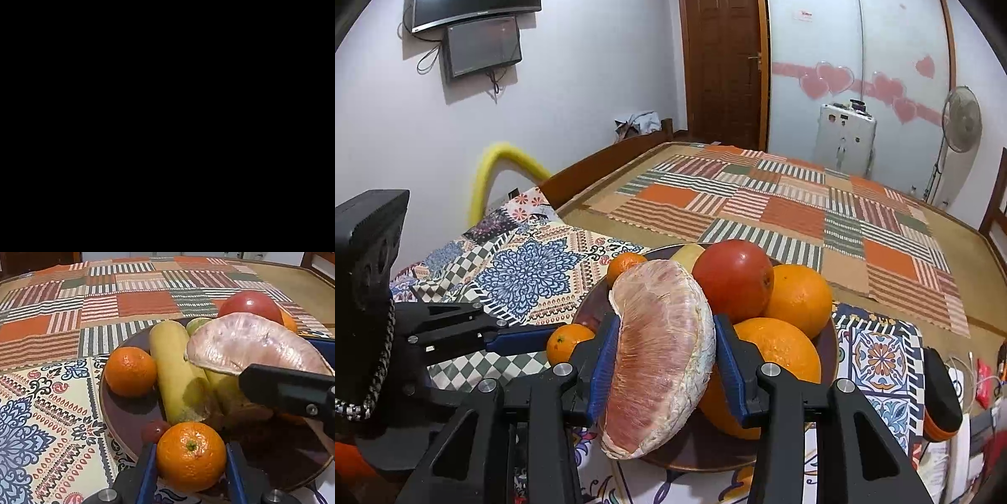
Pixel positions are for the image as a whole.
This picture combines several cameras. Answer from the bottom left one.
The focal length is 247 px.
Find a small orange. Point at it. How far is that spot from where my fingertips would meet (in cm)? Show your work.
Where the fingertips would meet: pixel (193, 451), depth ≈ 13.1 cm
Small orange: pixel (191, 455), depth ≈ 10.3 cm
Forward = object depth − fingertip depth = 10.3 − 13.1 = -2.8 cm
Right of the fingertips ≈ -0.1 cm
Down from the fingertips ≈ -0.5 cm
Distance = √(forward² + right² + down²) = √((-2.8)² + (-0.1)² + (-0.5)²) = 2.8 cm
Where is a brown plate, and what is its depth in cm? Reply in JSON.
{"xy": [293, 469], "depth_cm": 14.0}
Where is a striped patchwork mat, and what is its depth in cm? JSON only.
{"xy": [129, 304], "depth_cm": 70.6}
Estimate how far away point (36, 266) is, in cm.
195.4
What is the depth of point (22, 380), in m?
0.200
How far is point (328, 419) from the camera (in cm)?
7.7
